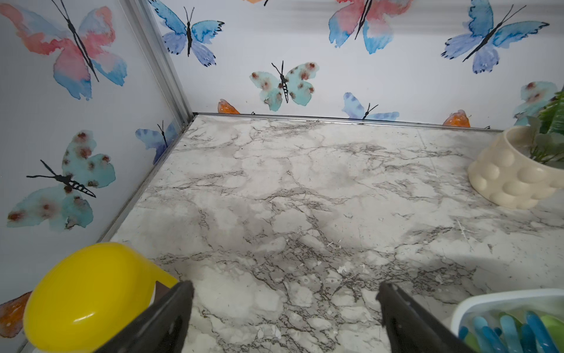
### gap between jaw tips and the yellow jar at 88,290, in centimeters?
15.3

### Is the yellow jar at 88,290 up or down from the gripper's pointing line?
down

